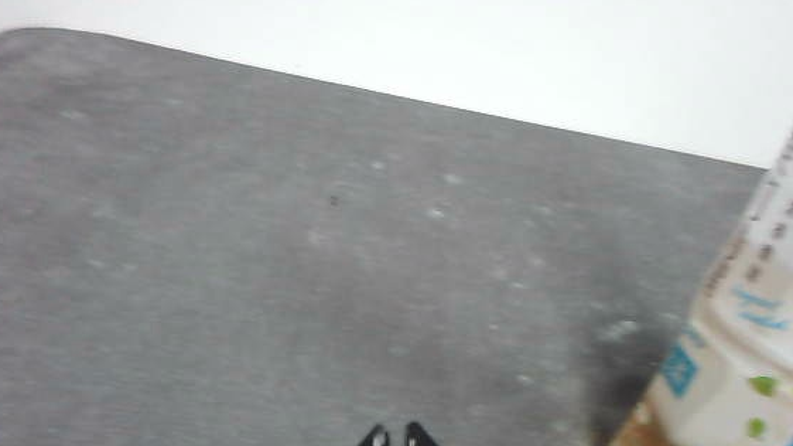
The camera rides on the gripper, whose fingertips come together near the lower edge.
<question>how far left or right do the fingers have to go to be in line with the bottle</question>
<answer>11.2 cm right.</answer>
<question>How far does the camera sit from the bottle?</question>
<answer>21.6 cm.</answer>
